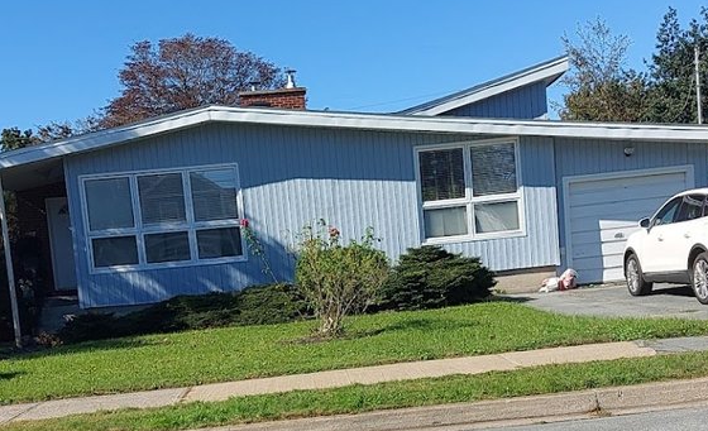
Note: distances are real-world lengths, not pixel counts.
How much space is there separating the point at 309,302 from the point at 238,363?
285 centimetres

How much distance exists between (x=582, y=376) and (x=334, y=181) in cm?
827

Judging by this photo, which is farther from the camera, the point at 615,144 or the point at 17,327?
the point at 615,144

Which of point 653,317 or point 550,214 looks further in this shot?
point 550,214

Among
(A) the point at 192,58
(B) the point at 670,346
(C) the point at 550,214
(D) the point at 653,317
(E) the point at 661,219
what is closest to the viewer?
(B) the point at 670,346

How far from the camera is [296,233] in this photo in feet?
47.2

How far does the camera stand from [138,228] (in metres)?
14.0

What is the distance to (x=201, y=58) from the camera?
144ft

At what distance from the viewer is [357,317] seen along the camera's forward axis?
12563 millimetres

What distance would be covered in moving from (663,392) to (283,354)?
4696 mm

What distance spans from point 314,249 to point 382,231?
4202 millimetres

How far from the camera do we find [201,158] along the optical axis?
1419 centimetres

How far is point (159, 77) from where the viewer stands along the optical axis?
43.5 meters

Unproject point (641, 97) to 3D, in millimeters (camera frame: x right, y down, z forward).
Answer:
(16073, -6570, 40470)

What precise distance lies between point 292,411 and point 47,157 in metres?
9.12

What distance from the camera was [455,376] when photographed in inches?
292

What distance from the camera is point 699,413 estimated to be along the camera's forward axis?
6136 mm

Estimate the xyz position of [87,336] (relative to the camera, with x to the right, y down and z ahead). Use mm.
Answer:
(-4596, 2096, 12507)

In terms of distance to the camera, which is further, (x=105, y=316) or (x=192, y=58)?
(x=192, y=58)

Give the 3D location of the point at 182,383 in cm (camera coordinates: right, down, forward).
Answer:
(-194, 190, 818)

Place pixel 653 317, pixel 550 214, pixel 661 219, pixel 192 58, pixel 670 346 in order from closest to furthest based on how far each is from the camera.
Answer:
pixel 670 346 < pixel 653 317 < pixel 661 219 < pixel 550 214 < pixel 192 58

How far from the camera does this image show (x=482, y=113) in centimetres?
1758

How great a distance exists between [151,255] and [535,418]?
9.66 meters
